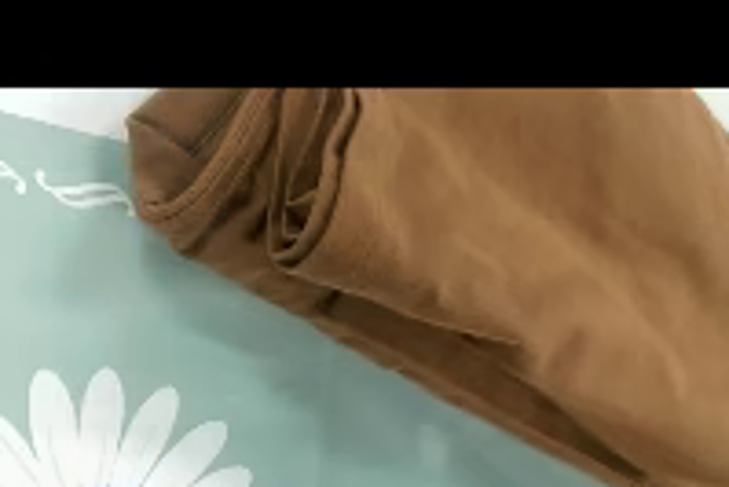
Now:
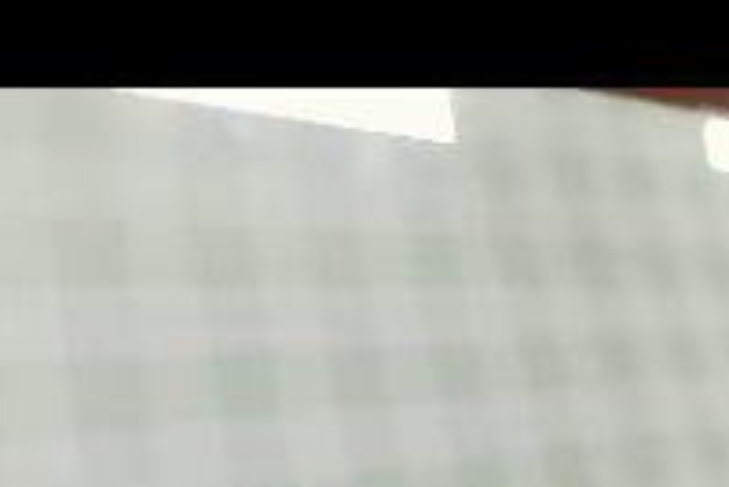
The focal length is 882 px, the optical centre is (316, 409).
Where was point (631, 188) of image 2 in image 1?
out of view
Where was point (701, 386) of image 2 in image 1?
out of view
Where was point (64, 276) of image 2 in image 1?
out of view
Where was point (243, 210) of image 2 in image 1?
out of view
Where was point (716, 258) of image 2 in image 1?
out of view
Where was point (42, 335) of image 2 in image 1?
out of view
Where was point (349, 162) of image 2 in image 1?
out of view
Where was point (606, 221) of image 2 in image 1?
out of view
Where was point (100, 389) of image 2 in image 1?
out of view
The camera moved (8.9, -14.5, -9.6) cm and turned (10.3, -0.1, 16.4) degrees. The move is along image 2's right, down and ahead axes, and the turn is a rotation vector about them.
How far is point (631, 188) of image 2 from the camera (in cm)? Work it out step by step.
Same point in image 1: out of view, so can't triangulate
Estimated depth ≈ 68.6 cm
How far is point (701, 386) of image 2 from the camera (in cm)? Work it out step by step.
Same point in image 1: out of view, so can't triangulate
Estimated depth ≈ 67.4 cm
